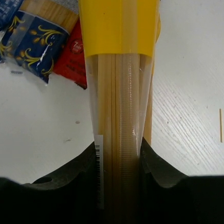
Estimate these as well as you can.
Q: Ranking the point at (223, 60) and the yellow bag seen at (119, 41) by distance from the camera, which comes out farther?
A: The point at (223, 60).
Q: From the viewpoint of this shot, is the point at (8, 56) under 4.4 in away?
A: No.
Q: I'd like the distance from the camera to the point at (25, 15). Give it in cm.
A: Roughly 25.0 cm.
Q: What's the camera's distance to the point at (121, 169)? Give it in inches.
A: Roughly 4.2 in.
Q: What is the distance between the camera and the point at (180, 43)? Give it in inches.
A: Roughly 11.4 in.
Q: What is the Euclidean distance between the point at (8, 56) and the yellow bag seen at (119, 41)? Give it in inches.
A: Roughly 7.3 in.
